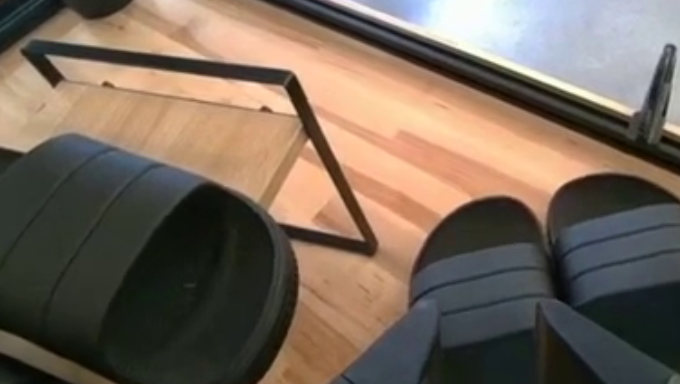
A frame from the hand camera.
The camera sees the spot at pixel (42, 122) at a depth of 0.42 meters.
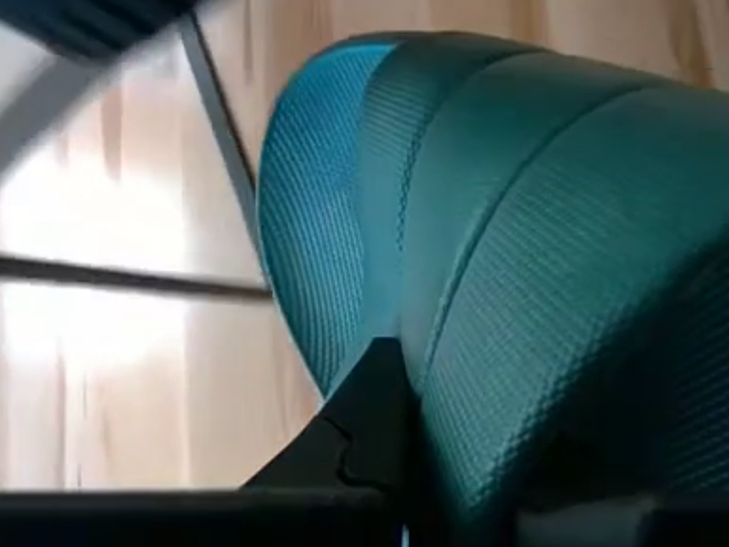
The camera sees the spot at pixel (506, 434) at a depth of 0.07 meters.
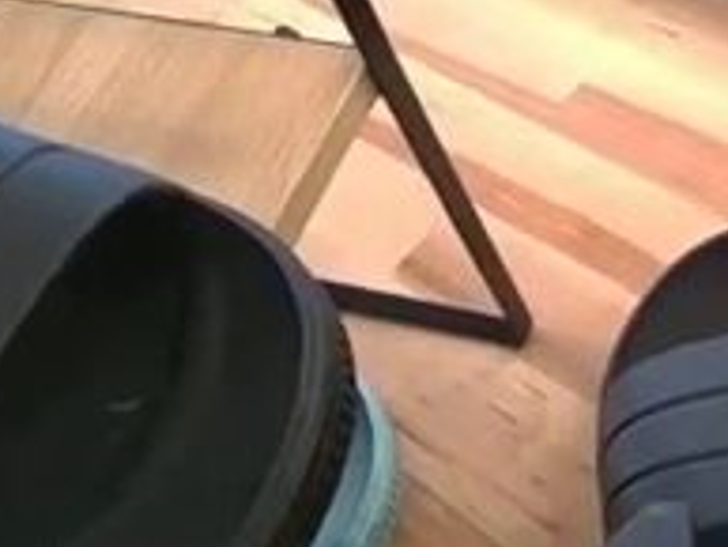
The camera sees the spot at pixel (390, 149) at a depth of 0.52 meters.
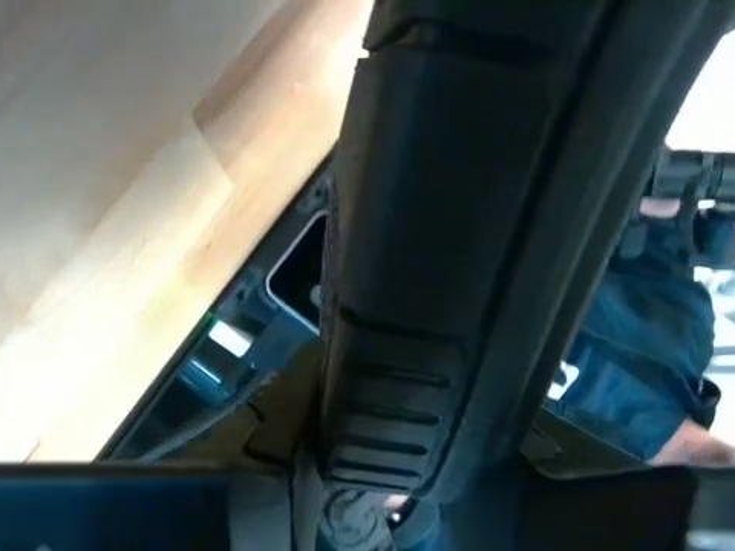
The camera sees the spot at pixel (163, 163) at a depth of 0.10 meters.
